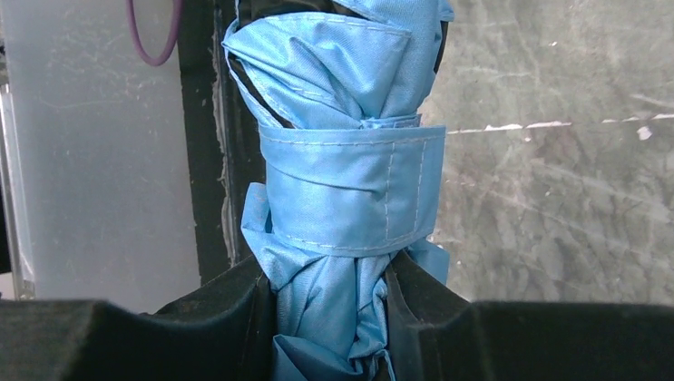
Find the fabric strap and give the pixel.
(349, 191)
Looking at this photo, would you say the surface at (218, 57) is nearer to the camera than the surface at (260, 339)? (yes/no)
No.
